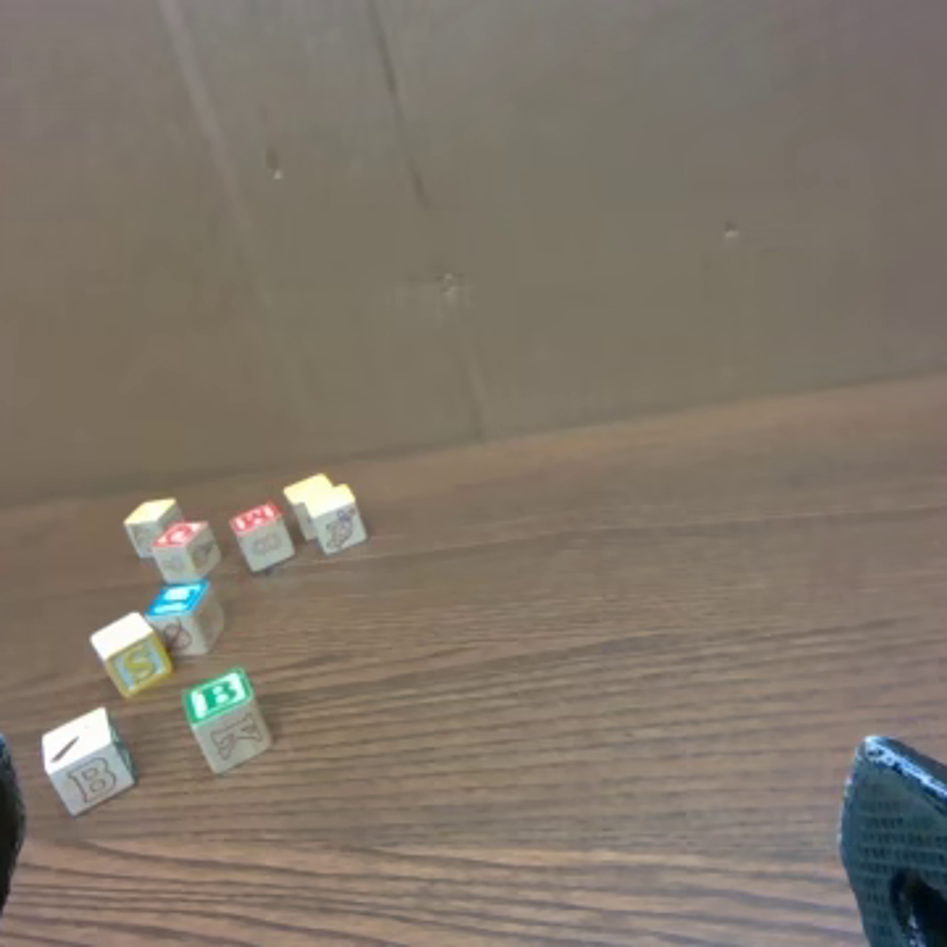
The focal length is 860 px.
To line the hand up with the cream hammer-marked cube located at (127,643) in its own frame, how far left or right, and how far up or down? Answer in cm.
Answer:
16.4 cm left, then 20.5 cm down
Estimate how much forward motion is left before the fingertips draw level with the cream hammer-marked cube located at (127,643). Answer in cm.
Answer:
30.7 cm
